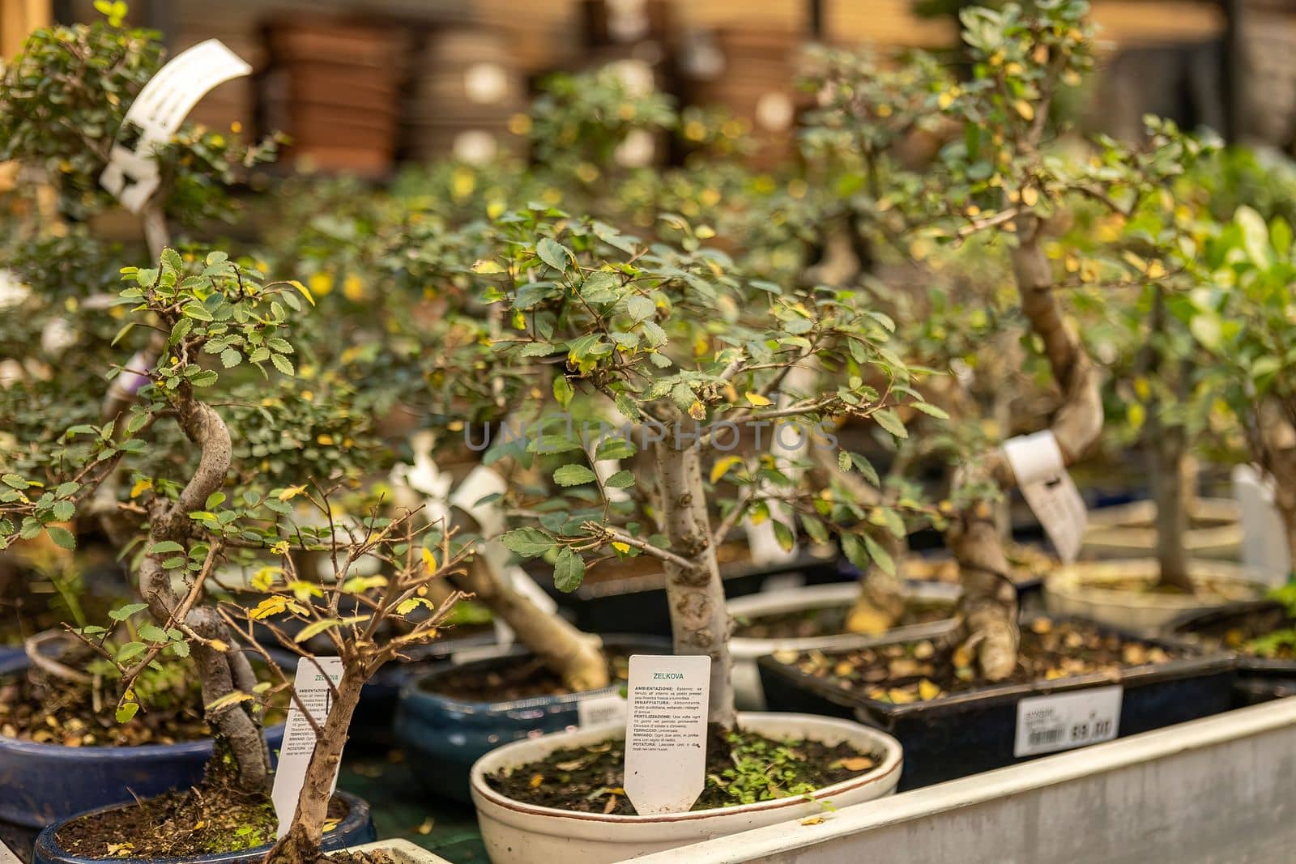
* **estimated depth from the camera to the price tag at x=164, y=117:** 1074 millimeters.
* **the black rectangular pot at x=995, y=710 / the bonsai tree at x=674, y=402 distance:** 303 millimeters.
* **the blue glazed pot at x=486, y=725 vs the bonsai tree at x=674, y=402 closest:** The bonsai tree.
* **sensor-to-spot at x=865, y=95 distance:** 1273 millimeters.
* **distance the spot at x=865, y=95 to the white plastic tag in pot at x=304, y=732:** 576 millimeters.
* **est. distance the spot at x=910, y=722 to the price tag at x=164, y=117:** 540 millimeters.
